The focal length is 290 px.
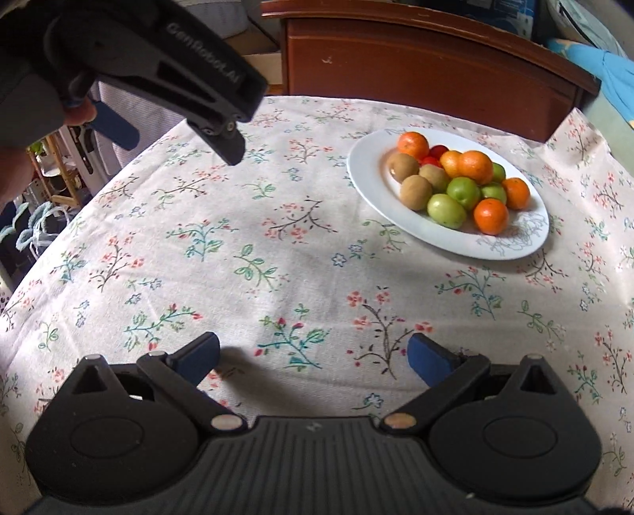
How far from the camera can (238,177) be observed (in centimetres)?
26.4

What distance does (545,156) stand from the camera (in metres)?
0.312

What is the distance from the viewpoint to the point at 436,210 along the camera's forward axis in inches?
8.06

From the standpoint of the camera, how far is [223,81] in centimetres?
8.4

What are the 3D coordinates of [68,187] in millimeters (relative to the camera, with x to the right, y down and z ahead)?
(-717, -232, 617)

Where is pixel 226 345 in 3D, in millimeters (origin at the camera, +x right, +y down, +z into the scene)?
(-48, 44, 154)

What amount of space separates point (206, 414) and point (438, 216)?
201 mm

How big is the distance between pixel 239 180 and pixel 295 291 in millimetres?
140

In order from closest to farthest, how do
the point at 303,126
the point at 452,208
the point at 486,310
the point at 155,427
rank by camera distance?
the point at 155,427, the point at 486,310, the point at 452,208, the point at 303,126

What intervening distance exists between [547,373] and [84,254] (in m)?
0.301

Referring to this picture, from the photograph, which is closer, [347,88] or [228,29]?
[347,88]

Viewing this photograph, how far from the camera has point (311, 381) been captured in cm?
14.1

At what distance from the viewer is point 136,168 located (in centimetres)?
27.8

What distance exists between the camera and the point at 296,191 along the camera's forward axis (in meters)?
0.244

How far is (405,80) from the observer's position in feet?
1.094

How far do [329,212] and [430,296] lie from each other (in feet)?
0.328

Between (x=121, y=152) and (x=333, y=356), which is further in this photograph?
(x=121, y=152)

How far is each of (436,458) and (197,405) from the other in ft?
0.179

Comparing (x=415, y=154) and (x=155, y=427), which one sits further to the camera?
(x=415, y=154)

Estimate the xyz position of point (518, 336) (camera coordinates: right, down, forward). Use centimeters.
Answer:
(13.2, 4.5, 15.2)

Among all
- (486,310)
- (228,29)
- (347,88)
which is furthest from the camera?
(228,29)

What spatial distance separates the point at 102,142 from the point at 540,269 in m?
0.832

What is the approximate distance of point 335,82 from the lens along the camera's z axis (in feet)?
1.200
